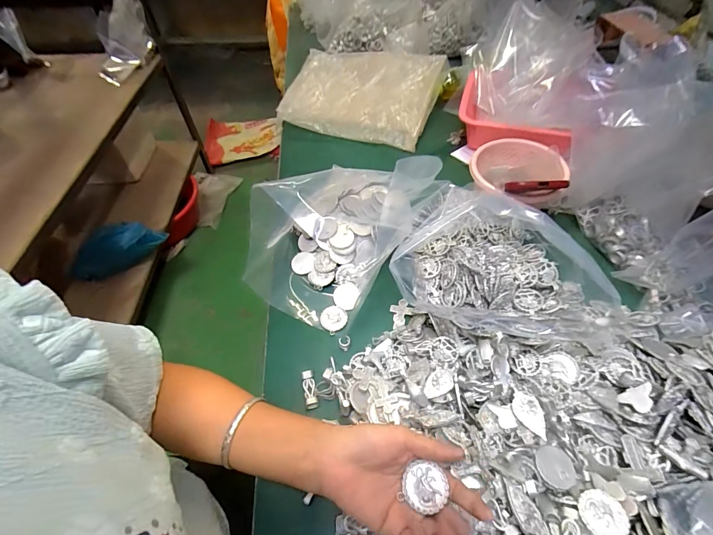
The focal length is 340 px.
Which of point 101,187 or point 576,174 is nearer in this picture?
point 576,174

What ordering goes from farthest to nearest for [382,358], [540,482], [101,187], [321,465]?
[101,187]
[382,358]
[540,482]
[321,465]

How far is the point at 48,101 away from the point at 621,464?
5.078 feet

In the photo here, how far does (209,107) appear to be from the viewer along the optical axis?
1946mm

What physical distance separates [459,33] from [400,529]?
1.050 m

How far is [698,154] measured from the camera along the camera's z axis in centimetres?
46.5

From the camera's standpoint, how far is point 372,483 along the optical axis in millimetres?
280

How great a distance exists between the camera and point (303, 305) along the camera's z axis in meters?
0.489

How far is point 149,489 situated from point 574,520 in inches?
13.56

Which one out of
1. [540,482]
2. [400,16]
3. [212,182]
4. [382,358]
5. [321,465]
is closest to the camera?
[321,465]

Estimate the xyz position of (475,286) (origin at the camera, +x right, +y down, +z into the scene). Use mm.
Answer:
(150, 23, 431)

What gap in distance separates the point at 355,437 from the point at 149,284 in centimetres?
146.2

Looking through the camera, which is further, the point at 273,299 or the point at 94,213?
the point at 94,213

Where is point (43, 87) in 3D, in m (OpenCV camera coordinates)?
(-1.057, -0.607, 1.154)

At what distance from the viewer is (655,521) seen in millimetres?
297

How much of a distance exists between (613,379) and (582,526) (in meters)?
0.147

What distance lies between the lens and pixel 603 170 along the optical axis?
546mm

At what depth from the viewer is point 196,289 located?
1389 millimetres

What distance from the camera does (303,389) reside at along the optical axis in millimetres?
411

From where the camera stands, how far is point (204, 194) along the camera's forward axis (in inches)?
65.20

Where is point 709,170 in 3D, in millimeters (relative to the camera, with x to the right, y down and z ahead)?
(496, -136, 480)

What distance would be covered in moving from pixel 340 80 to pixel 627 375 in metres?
0.760

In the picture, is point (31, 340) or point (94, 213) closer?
point (31, 340)
